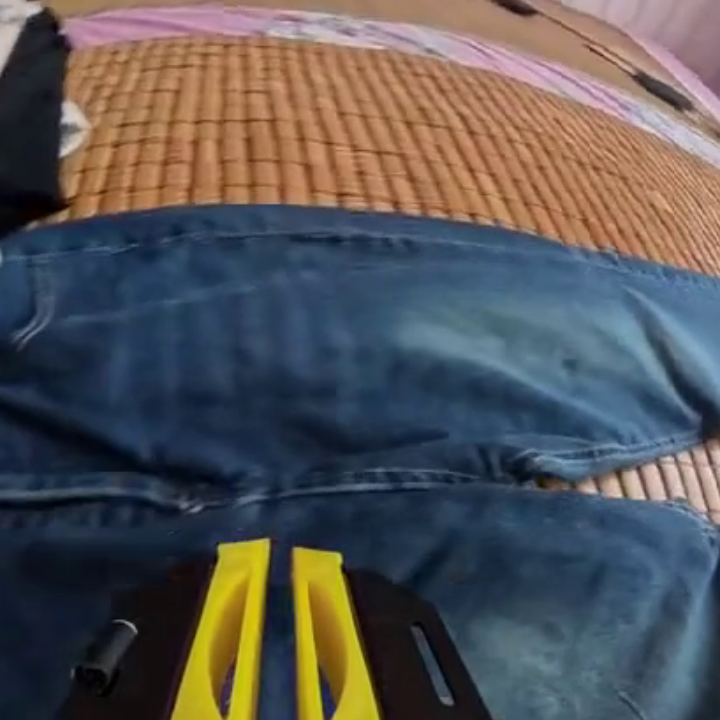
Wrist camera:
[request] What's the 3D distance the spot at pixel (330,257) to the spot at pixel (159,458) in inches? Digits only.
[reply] 7.8
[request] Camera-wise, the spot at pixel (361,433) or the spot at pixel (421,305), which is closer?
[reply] spot at pixel (361,433)
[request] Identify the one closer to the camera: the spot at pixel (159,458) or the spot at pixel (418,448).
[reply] spot at pixel (159,458)
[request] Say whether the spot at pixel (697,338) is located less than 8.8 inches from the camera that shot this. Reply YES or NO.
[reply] NO
